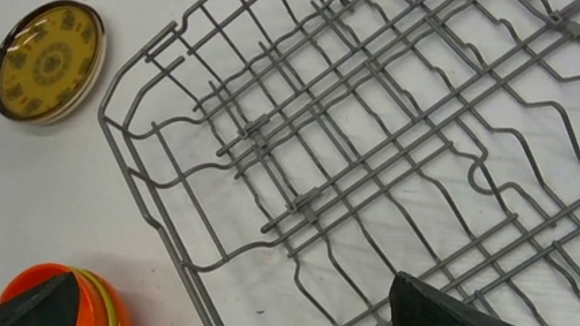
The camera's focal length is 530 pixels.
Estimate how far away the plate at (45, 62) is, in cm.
60.3
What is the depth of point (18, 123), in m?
0.611
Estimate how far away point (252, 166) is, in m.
0.462
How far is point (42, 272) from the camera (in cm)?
42.3
